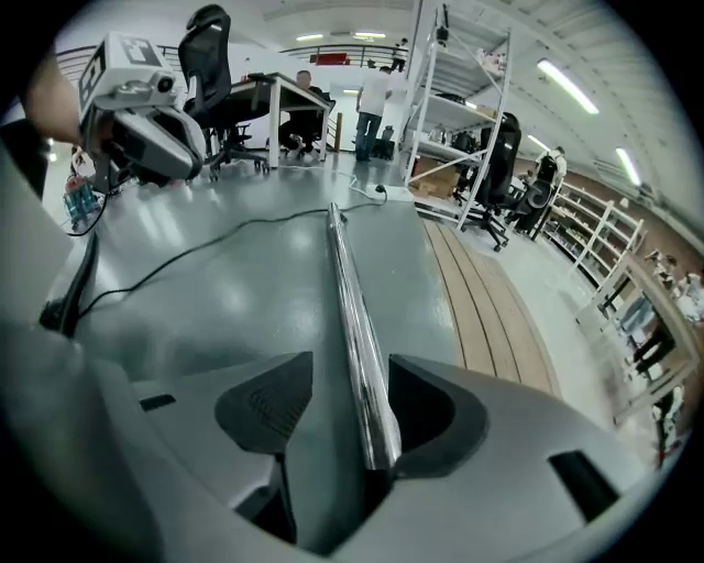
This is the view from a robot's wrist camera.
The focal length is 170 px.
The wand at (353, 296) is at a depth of 20.8 cm.
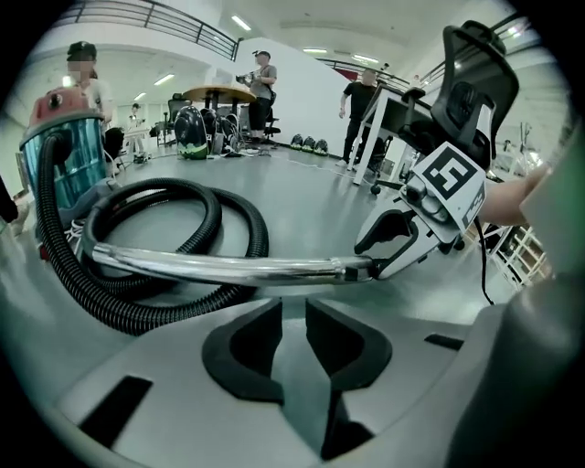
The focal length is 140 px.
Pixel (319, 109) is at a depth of 284.9 cm.
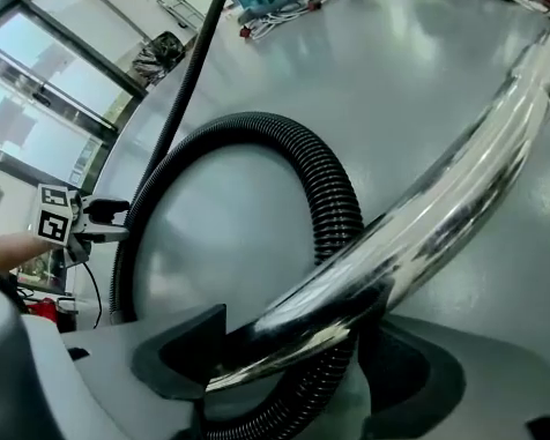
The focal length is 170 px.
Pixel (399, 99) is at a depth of 15.6 cm.
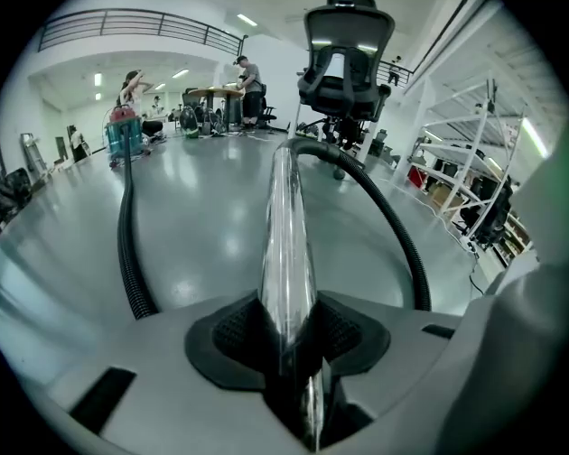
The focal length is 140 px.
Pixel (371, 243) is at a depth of 36.4 cm.
